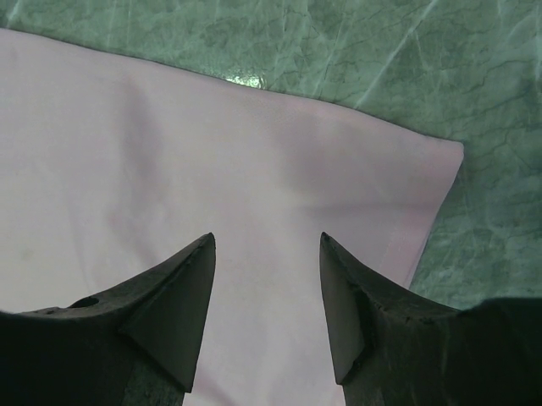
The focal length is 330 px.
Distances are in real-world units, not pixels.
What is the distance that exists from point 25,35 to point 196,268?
212mm

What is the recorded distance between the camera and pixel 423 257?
191 millimetres

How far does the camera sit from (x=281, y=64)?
179 millimetres

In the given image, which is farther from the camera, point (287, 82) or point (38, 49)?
point (38, 49)

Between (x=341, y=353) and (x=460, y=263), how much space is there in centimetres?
12.5

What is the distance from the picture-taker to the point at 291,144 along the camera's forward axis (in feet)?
0.625

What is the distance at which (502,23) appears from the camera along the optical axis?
0.150m

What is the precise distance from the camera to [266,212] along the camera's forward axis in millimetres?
207

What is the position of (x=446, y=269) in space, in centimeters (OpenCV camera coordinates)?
(9.7, 3.9, 18.9)

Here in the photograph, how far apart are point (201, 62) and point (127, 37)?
0.050m

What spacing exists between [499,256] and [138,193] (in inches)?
8.82

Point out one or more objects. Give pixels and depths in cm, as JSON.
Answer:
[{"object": "cloth", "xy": [170, 144], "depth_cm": 21.0}]

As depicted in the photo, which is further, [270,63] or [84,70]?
[84,70]

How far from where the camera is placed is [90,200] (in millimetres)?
240

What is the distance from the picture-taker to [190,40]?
188 millimetres

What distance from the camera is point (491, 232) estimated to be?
0.177 m

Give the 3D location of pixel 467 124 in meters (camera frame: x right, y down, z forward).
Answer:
(0.095, -0.038, 0.165)

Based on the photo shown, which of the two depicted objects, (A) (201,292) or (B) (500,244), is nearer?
(A) (201,292)
